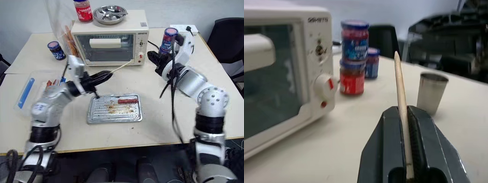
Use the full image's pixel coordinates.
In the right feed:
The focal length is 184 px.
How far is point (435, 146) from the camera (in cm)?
6.5
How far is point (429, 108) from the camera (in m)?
0.41
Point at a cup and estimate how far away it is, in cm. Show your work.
Position in the image: (432, 93)
Opposite edges: (418, 88), (441, 97)
Size in the image = sqrt((441 - 418)^2 + (97 - 88)^2) = 25 px
True size ≈ 5.4 cm
Distance from the camera = focal length * true size / size in the image = 184 * 5.4 / 25 = 39.7 cm
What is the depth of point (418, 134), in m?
0.07
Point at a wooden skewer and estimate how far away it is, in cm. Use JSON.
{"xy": [402, 105], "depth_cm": 9.7}
